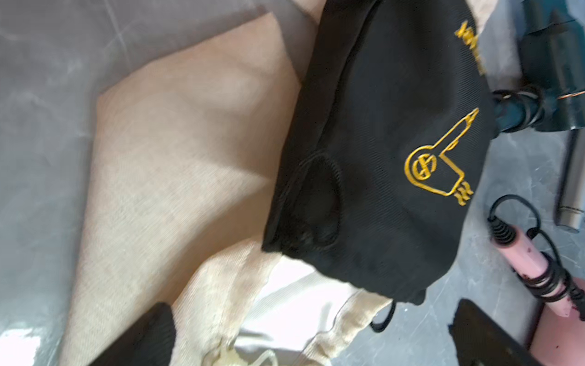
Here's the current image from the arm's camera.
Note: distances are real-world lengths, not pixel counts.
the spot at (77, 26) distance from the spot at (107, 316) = 6 inches
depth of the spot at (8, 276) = 7 inches
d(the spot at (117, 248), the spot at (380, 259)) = 6 inches
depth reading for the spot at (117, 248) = 7 inches
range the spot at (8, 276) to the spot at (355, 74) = 8 inches
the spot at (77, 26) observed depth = 7 inches
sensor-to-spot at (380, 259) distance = 7 inches
